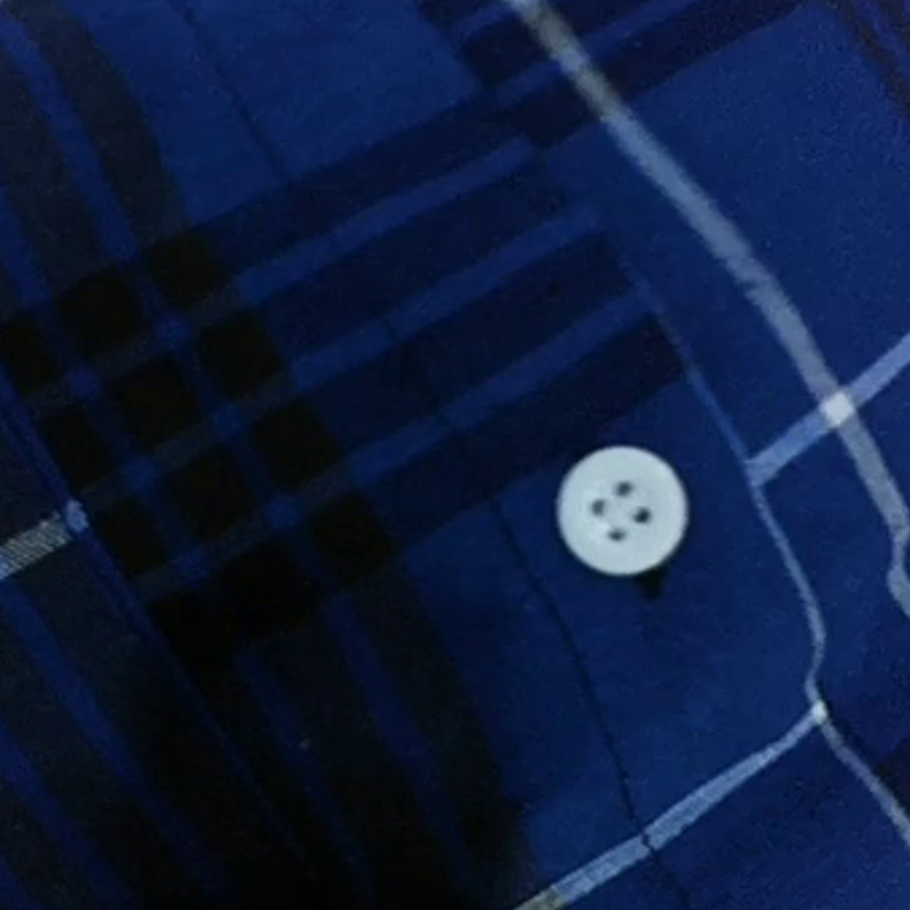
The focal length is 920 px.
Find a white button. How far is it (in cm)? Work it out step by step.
Pixel: (623, 496)
Edge pixels: (623, 448), (623, 574)
Size in the image = 574 − 448 = 126 px
True size ≈ 1.5 cm
Distance from the camera = focal length × true size ÷ size in the image = 920 × 1.5 ÷ 126 = 11.0 cm
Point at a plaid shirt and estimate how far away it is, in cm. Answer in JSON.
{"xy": [47, 582], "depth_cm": 9.6}
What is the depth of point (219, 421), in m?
0.100
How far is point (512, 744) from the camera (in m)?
0.098
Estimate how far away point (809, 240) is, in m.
0.111
